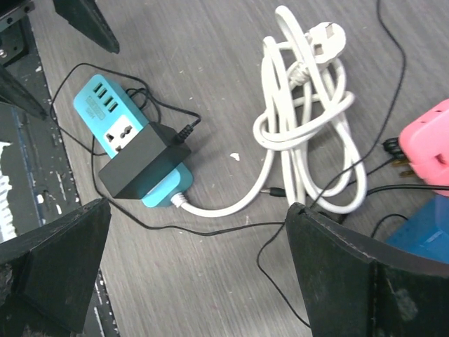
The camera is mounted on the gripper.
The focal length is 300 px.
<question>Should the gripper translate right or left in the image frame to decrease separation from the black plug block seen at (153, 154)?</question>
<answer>Left</answer>
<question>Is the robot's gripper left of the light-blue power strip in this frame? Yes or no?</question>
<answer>No</answer>
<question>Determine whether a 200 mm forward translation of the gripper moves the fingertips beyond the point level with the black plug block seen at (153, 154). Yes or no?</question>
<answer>Yes</answer>
